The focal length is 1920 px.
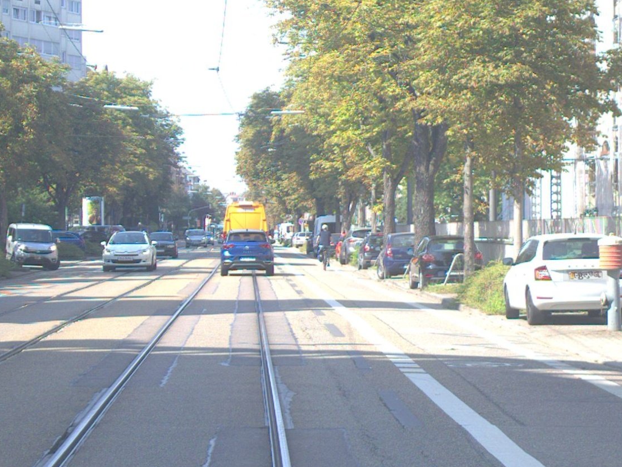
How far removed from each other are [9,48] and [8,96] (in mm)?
1636

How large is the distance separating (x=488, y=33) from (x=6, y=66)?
2999cm

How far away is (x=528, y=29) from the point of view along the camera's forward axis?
118ft

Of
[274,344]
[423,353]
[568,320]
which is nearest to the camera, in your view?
[423,353]

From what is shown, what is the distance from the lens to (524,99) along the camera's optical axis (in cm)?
4339

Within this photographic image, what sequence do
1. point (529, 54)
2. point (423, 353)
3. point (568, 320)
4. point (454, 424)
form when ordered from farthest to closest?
point (529, 54) → point (568, 320) → point (423, 353) → point (454, 424)

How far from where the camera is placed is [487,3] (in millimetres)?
37580

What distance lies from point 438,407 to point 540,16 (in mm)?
20581

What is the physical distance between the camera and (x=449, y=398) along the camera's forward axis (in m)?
17.2

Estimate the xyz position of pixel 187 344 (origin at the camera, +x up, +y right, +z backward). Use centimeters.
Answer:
(-140, -158, -2444)

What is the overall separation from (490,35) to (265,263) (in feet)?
91.1

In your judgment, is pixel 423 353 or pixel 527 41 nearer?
pixel 423 353

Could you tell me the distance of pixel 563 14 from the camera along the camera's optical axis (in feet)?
118

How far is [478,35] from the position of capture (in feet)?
120

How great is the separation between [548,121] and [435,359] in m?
15.3

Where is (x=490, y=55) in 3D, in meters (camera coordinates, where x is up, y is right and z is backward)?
(3.44, 3.50, -37.46)

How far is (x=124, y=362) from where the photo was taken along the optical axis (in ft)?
68.9

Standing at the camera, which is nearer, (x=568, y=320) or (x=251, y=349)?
(x=251, y=349)

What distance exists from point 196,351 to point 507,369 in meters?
4.24

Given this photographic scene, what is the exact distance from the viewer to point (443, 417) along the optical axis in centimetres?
1539

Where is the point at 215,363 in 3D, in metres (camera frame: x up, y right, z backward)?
(-1.41, -1.05, -20.97)

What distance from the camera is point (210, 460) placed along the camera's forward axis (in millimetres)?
12505

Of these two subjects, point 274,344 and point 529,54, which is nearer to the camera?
point 274,344
